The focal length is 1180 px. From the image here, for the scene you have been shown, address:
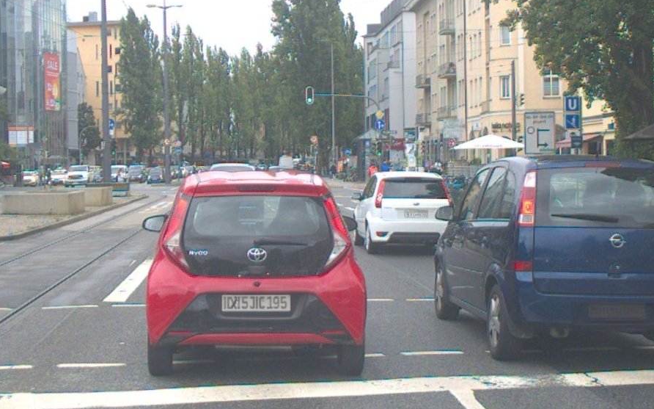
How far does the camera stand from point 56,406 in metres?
7.49

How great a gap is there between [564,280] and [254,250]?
240 centimetres

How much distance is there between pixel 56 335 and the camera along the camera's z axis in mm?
10651

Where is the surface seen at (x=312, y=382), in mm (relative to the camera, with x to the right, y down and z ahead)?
(-103, 1197, 8431)

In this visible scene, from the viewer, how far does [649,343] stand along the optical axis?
1061 cm

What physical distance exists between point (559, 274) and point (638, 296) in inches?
23.0

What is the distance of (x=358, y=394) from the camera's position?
8.09 m

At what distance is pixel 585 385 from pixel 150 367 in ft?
10.2

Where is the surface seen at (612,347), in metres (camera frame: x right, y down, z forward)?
(2.45, 1.17, 10.39)

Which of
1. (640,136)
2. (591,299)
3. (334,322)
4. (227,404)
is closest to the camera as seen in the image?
(227,404)

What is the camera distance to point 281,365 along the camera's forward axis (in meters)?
9.04

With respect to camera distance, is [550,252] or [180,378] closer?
[180,378]

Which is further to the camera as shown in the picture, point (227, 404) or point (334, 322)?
point (334, 322)

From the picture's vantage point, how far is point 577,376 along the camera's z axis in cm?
894

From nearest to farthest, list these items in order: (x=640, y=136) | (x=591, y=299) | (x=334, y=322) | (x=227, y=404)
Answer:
(x=227, y=404)
(x=334, y=322)
(x=591, y=299)
(x=640, y=136)

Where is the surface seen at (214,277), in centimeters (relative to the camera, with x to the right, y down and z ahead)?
(-76, 47, 802)

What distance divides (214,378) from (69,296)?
232 inches

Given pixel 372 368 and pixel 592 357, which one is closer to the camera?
pixel 372 368

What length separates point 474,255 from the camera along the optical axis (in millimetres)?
10803

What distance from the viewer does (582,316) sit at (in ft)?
29.2

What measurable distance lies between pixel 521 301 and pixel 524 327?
0.70 feet

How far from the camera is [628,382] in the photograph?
8.70 meters

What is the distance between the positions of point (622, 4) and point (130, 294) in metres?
20.6
